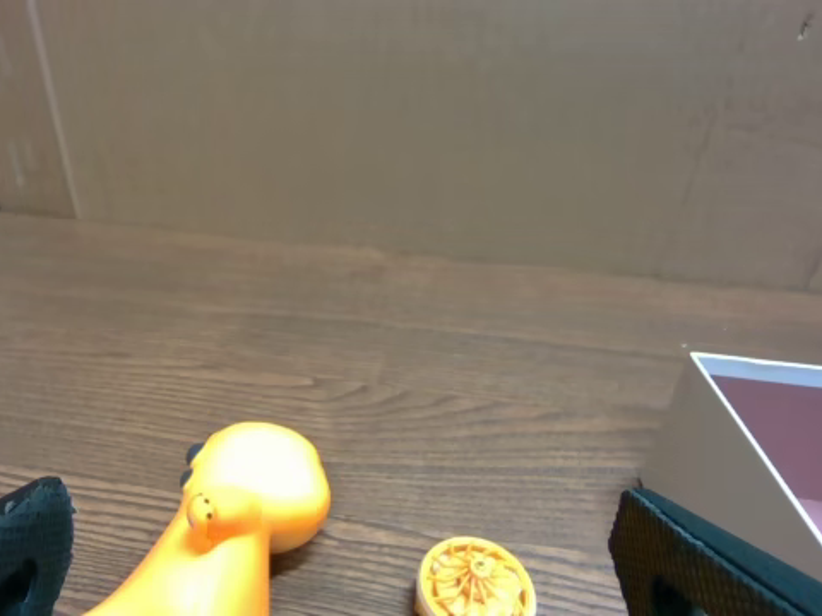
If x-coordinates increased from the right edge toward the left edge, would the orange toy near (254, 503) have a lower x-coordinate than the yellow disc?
no
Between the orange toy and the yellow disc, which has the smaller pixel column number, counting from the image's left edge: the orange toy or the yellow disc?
the orange toy
